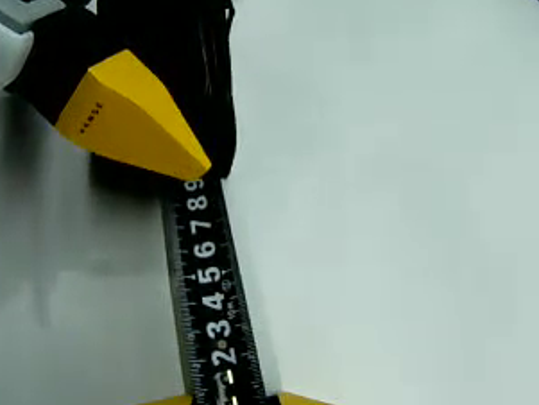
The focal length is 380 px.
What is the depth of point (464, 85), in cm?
19.1
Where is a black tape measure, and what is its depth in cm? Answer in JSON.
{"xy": [217, 341], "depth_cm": 11.3}
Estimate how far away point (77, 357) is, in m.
0.133
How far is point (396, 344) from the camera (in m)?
0.132
